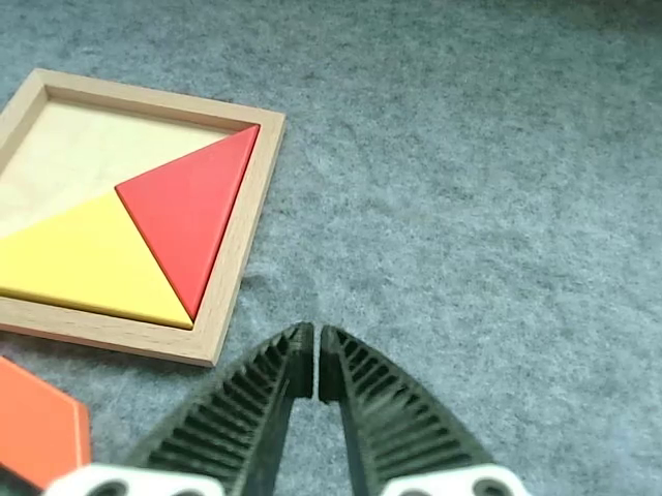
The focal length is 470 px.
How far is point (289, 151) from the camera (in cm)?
22.2
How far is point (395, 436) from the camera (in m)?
0.086
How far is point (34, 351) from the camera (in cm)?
16.6
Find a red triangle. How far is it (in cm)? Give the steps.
Location: (180, 202)
Edge pixels: (117, 186), (227, 223)
Size in the image = √((227 − 117)² + (223 − 186)²) = 116 px
Real size ≈ 4.8 cm
Distance = focal length × real size / size in the image = 470 × 4.8 / 116 = 19.4 cm
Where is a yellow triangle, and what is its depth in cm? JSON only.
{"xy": [84, 258], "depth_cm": 17.4}
